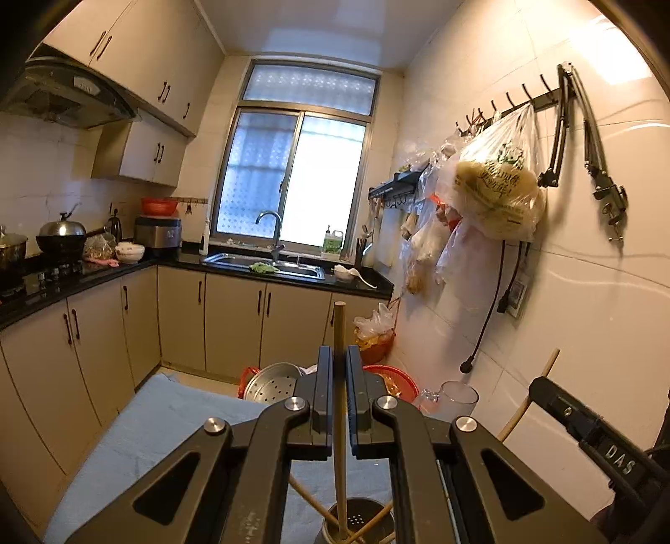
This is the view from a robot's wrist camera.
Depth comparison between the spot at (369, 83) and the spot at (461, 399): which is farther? The spot at (369, 83) is deeper.
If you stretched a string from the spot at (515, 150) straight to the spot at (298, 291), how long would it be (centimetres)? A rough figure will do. approx 122 centimetres
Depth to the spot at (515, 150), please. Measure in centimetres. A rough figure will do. Maybe 39 centimetres.
